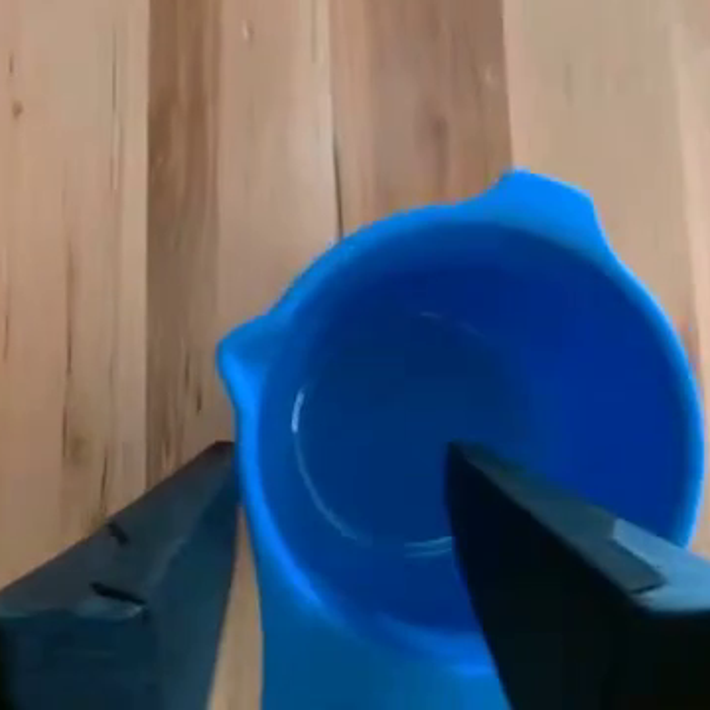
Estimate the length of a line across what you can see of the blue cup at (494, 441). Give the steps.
Actual span ≈ 7.4 cm
Edges: (241, 474), (699, 415)
Span in the image = √((699 - 241)² + (474 - 415)²) = 462 px
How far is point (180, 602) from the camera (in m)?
0.067
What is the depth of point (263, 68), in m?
0.155
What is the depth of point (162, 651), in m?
0.061
